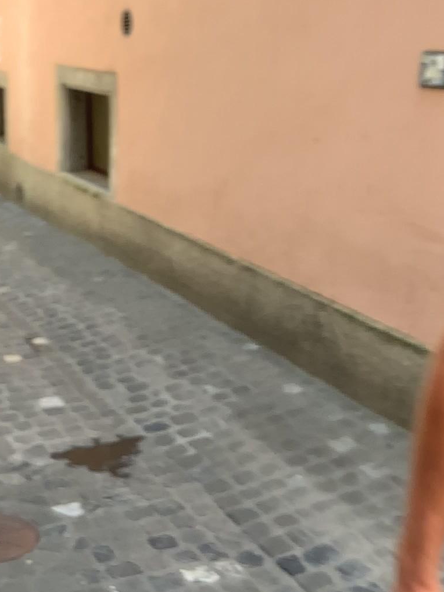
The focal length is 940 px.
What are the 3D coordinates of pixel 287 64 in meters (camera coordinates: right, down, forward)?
(0.28, -0.99, 4.02)

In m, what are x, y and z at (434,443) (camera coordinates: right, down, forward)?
(0.26, 0.18, 1.18)

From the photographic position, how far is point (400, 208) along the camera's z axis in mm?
3451

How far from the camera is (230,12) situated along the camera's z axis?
4396 mm

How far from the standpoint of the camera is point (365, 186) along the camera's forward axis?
362 cm

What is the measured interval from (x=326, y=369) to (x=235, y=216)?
0.98 meters

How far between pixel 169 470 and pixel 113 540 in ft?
1.75

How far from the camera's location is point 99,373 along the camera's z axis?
164 inches

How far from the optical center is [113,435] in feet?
11.8

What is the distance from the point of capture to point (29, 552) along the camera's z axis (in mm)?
2732

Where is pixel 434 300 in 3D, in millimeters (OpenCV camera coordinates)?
(749, 13, 3365)

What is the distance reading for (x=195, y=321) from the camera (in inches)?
187

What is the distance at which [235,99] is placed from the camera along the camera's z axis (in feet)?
14.6

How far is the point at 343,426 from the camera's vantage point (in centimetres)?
362
